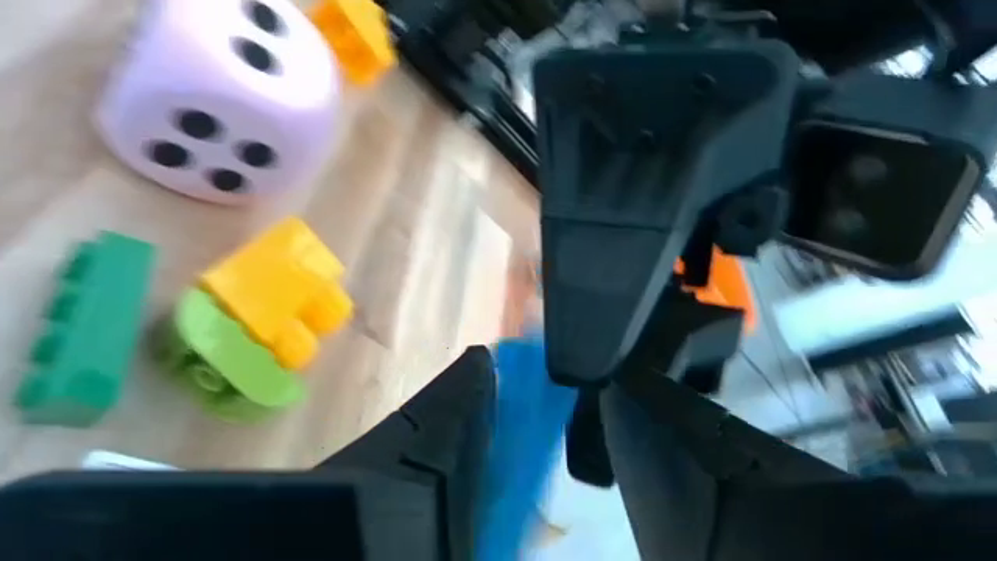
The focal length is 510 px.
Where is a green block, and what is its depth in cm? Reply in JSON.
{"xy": [67, 395], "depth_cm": 15.9}
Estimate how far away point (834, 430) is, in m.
3.197
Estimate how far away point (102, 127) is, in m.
0.219
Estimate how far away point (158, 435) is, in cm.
20.0
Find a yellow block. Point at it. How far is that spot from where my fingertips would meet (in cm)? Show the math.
Where the fingertips would meet: at (548, 369), depth ≈ 10.9 cm
Yellow block: at (271, 282), depth ≈ 22.8 cm
Ahead = object depth - fingertip depth = 22.8 - 10.9 = 11.9 cm
Right of the fingertips ≈ -11.3 cm
Down from the fingertips ≈ -1.8 cm
Straight-line distance = √(ahead² + right² + down²) = √(11.9² + (-11.3)² + (-1.8)²) = 16.5 cm
